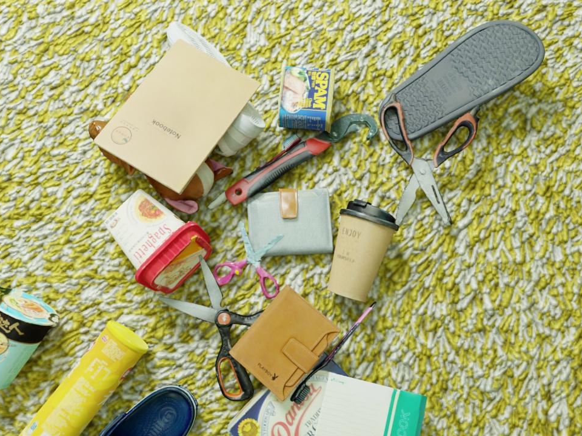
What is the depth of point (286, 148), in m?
0.881
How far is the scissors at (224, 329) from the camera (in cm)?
82.6
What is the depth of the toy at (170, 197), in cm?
84.2
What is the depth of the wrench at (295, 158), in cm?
88.3
